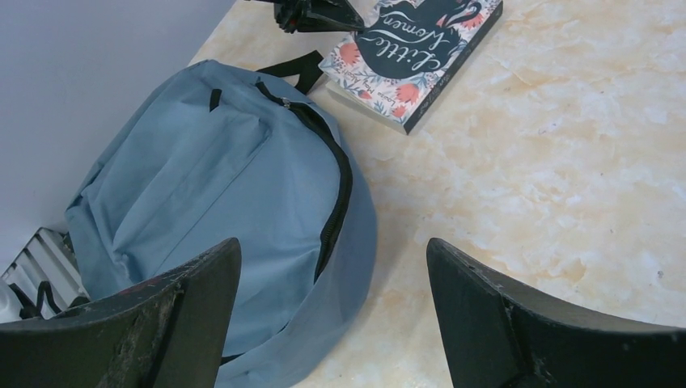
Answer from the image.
gripper pushed 30 cm where it points... still short of the bag near (225, 165)?
A. No
B. Yes
Answer: A.
How far must I translate sideways so my jaws align with the bag near (225, 165)?
A. 12.5 cm right
B. 12.5 cm left
Answer: B.
